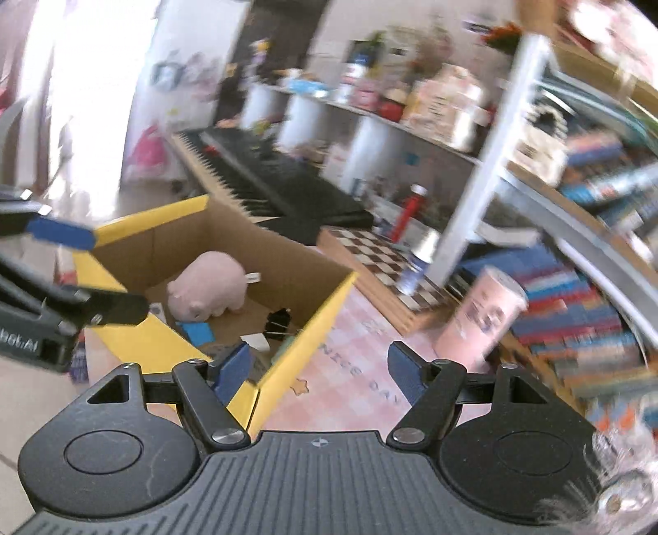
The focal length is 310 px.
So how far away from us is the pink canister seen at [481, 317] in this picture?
around 0.407 m
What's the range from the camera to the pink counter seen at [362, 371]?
around 0.394 m
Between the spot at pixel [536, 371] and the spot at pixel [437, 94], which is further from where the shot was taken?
the spot at pixel [437, 94]
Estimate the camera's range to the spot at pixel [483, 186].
around 0.496 m
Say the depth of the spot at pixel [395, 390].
around 0.381 m
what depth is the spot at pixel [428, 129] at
around 0.560 m
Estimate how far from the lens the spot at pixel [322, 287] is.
around 0.379 m
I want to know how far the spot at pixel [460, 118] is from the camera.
around 0.495 m
